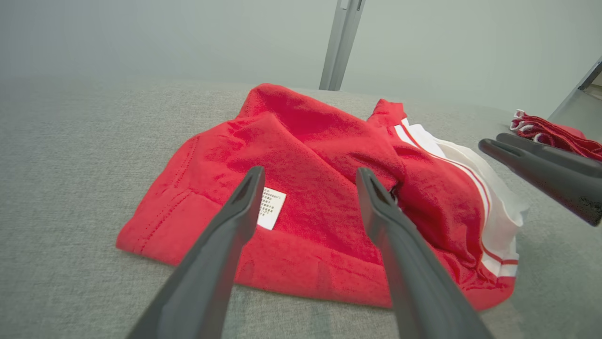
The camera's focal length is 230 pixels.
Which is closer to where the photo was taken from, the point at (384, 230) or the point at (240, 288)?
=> the point at (384, 230)
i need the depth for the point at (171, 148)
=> around 8.7 inches
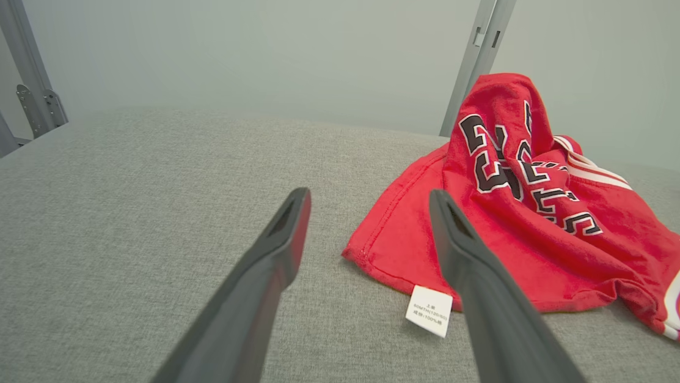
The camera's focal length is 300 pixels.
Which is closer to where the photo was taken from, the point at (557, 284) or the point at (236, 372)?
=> the point at (236, 372)
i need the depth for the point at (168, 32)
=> around 25.4 inches
